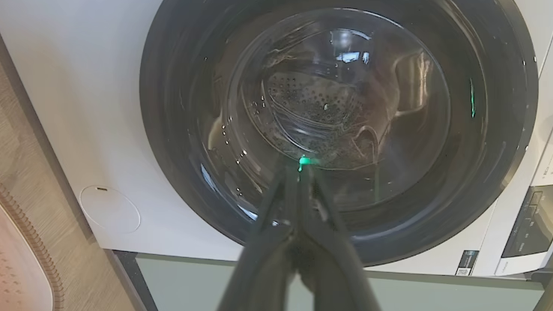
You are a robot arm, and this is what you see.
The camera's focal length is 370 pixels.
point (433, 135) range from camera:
45.4 centimeters
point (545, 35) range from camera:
35.4 centimeters
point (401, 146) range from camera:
48.5 centimeters
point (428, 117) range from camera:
44.7 centimeters
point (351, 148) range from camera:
51.2 centimeters
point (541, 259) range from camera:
56.7 centimeters
